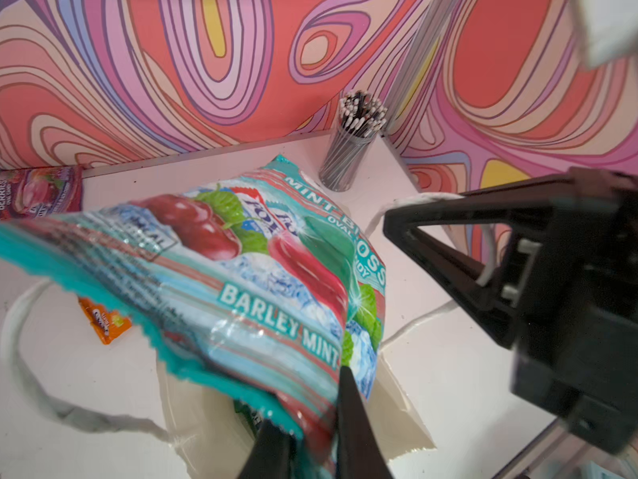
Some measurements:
Query: From the camera's viewpoint, is the teal packet at pixel (231, 270) closer in than pixel (241, 159)?
Result: Yep
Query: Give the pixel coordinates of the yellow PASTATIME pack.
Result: This photo doesn't show any yellow PASTATIME pack.
Query: Distance of pixel (443, 40) relative to pixel (169, 159)?
Result: Roughly 645 mm in a straight line.
Query: How far is pixel (134, 141) from where the picture was taken?
Result: Roughly 517 mm from the viewpoint.
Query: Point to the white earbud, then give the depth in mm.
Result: I'd need a view that shows the white earbud, and this one doesn't.
